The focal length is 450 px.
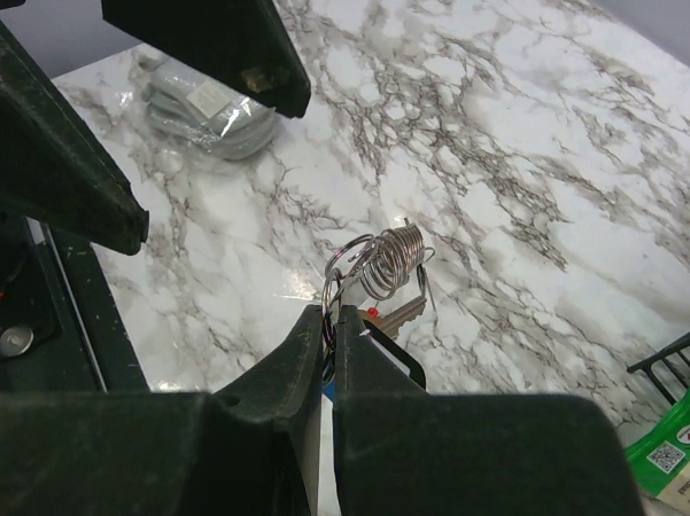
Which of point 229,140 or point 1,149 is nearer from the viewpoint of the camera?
point 1,149

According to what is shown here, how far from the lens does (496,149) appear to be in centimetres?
49.4

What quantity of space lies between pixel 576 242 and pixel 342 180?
0.800 ft

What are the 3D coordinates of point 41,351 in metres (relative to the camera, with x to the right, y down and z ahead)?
(-0.273, 0.084, 0.405)

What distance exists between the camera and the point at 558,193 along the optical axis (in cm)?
46.4

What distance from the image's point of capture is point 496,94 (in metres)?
0.53

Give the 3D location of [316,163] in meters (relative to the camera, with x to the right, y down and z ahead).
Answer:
(-0.031, -0.104, 0.494)

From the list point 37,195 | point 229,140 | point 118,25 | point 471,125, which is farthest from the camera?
point 471,125

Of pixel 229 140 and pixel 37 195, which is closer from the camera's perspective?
pixel 37 195

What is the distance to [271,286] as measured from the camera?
16.85 inches

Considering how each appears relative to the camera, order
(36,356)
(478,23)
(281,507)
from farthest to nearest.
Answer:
(478,23), (36,356), (281,507)

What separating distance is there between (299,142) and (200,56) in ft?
1.23

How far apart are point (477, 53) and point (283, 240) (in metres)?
0.36

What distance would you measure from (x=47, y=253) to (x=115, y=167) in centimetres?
45.0

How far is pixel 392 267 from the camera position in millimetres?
166

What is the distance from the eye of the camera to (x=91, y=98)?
559 mm

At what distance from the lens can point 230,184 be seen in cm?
48.6

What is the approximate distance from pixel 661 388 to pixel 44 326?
1.747 feet

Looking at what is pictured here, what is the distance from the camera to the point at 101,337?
1.355 ft

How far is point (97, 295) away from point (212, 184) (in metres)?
0.16

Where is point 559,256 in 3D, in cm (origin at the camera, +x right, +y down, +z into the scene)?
(20.7, -0.2, 43.0)

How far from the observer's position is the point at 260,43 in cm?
13.1

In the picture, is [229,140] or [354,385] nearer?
[354,385]
